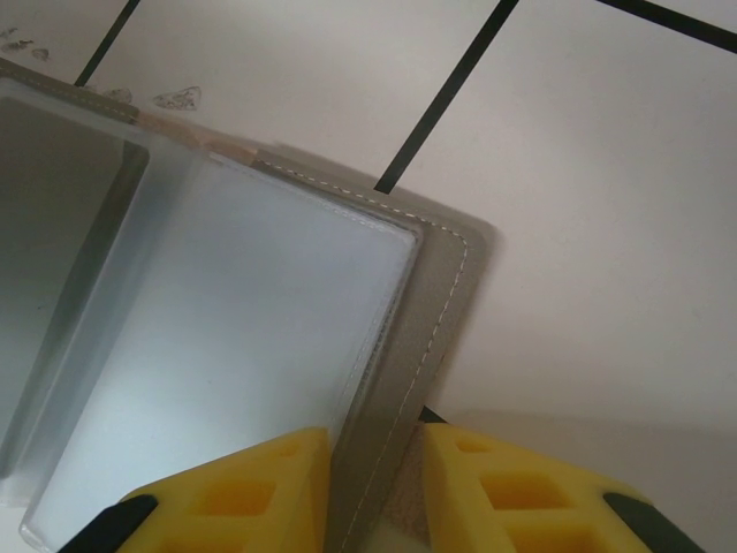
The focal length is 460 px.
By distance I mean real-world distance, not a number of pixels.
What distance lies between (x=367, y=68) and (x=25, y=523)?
0.138m

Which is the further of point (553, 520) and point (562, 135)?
point (562, 135)

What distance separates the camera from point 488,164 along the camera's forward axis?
0.101 meters

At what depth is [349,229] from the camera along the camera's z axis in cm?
9.9

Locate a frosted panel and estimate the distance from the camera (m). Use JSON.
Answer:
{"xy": [253, 334], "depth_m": 0.100}

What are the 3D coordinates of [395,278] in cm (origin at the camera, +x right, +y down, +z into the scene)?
(0.6, -0.1, 9.6)

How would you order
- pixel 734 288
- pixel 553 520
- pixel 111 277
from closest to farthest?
pixel 553 520 < pixel 734 288 < pixel 111 277

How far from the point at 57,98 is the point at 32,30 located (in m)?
0.036

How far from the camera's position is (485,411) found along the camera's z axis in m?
0.093

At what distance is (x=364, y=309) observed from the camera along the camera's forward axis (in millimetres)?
96

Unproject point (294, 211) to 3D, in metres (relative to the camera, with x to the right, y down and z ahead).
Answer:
(-0.017, -0.016, 0.102)

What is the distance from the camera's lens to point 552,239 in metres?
0.095

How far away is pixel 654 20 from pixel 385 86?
0.196 feet

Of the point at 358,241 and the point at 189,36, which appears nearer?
the point at 358,241

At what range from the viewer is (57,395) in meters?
0.107

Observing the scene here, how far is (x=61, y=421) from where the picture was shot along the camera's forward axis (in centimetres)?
10.7

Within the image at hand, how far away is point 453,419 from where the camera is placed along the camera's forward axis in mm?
95

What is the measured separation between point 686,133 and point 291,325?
0.091 meters
